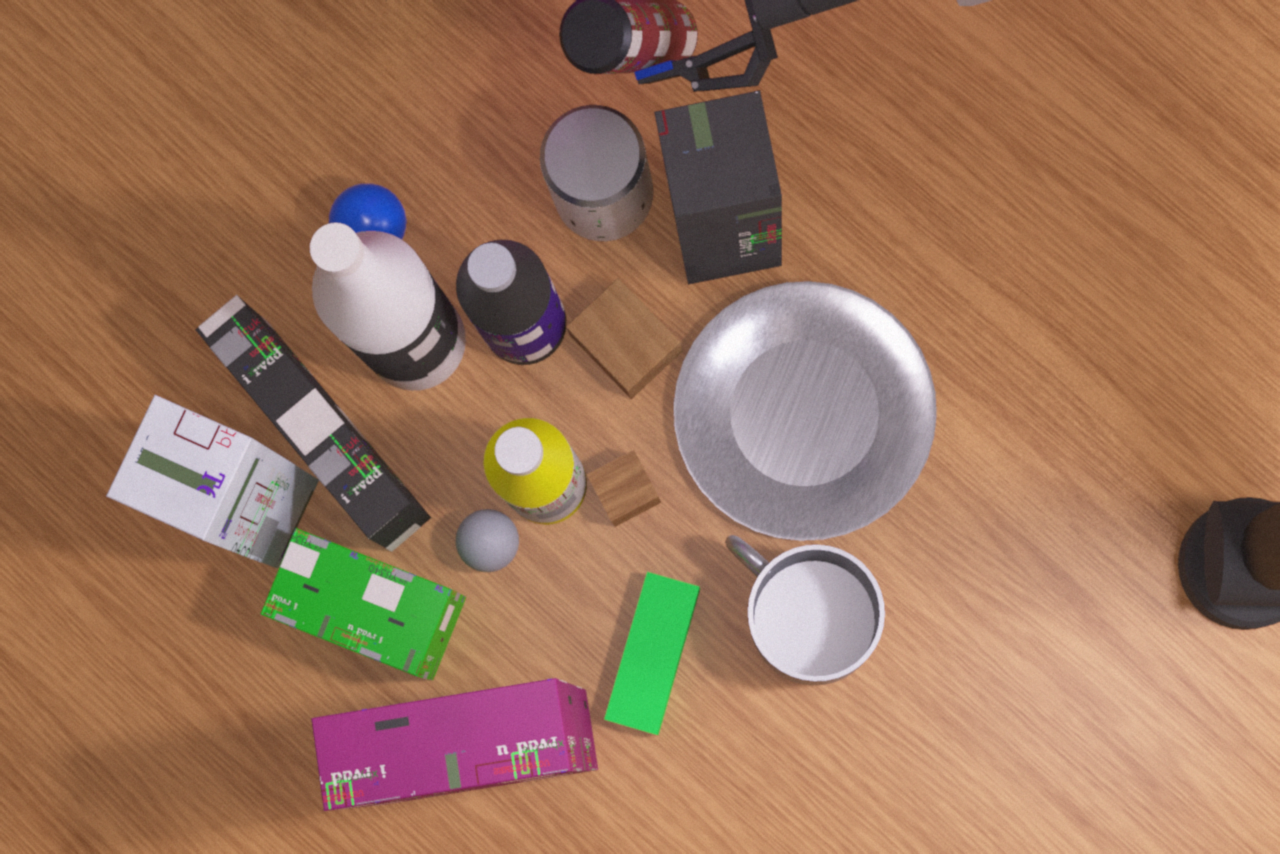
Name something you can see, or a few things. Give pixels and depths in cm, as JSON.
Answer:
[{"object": "block", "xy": [652, 653], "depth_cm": 157.9}, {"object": "box", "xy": [363, 605], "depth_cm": 154.4}]

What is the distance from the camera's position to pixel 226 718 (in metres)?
1.615

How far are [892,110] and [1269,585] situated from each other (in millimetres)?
452

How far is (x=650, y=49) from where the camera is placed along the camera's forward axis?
152.2cm

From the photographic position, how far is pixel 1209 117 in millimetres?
1636

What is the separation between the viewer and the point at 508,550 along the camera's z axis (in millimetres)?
1585

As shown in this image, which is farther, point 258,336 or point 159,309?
point 159,309

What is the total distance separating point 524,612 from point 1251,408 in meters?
0.544

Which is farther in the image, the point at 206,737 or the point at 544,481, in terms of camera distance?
the point at 206,737

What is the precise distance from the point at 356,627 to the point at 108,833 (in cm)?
25.2

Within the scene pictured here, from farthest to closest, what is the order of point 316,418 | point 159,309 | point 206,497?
point 159,309, point 316,418, point 206,497

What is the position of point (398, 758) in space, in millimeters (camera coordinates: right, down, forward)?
(-150, 206, 1381)

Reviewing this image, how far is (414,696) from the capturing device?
1609 millimetres

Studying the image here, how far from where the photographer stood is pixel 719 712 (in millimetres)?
1594

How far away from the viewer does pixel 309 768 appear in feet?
5.269

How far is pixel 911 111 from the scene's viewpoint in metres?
1.651

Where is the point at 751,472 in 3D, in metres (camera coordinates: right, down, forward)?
(0.081, 0.033, 1.612)

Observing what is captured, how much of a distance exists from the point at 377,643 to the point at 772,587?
0.286 m
